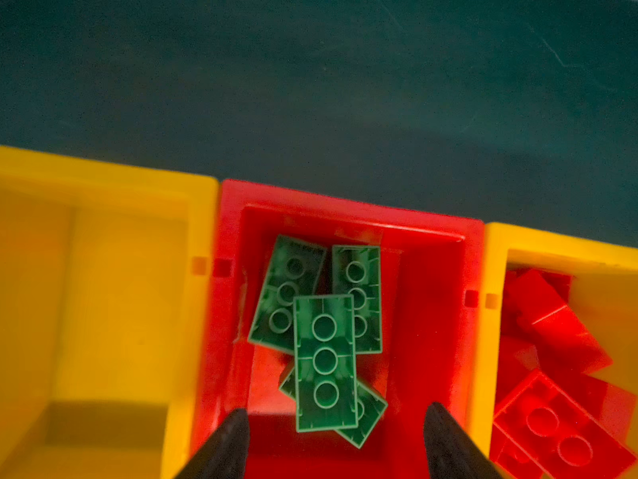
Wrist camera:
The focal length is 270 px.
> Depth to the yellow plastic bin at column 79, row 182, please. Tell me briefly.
Roughly 11.4 cm.
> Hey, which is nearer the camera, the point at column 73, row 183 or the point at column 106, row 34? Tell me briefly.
The point at column 73, row 183 is closer.
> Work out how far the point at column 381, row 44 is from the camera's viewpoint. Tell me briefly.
21.1 cm from the camera.
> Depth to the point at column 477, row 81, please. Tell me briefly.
About 21.4 cm.
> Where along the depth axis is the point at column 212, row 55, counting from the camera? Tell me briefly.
Maybe 20.2 cm.
